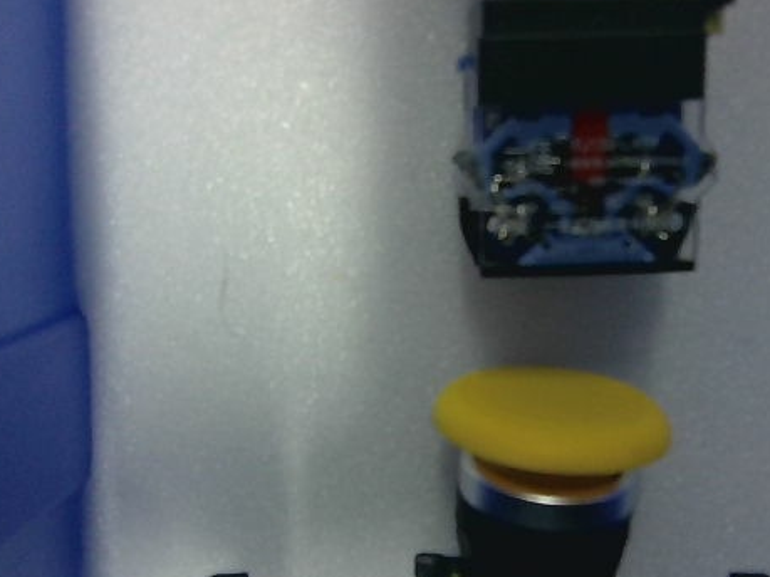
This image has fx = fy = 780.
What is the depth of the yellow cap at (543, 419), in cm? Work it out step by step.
Actual size ≈ 4.0 cm
Endpoints: (435, 408), (670, 434)
Size in the image = sqrt((670 - 435)^2 + (434 - 408)^2) = 236 px
Depth = focal length * actual size / size in the image = 780 * 4.0 / 236 = 13.2 cm
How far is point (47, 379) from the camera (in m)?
0.13
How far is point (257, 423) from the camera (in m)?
0.15
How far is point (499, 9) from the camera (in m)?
0.11
